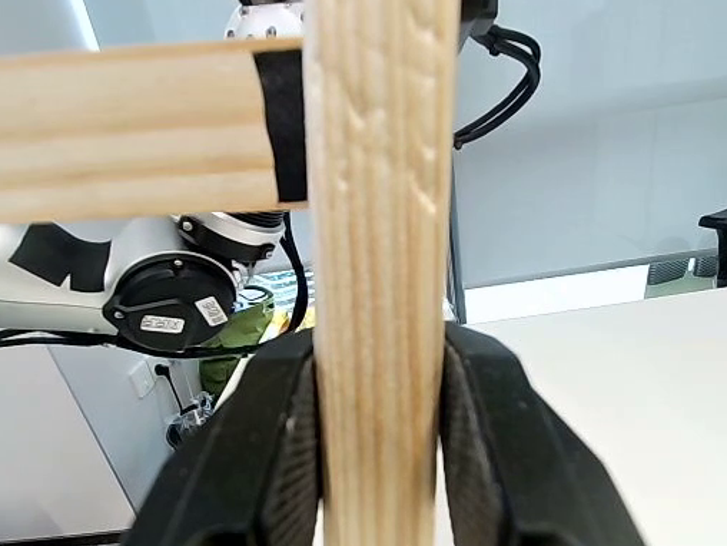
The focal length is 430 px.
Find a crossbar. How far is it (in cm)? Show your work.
Position in the image: (96, 131)
Opposite edges: (108, 50), (117, 216)
Size in pixels = √((117 - 108)² + (216 - 50)²) = 166 px
True size ≈ 3.0 cm
Depth = focal length · true size / size in pixels = 430 · 3.0 / 166 = 7.8 cm
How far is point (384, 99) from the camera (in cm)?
6.8
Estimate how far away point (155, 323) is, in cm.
29.6
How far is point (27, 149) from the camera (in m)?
0.083
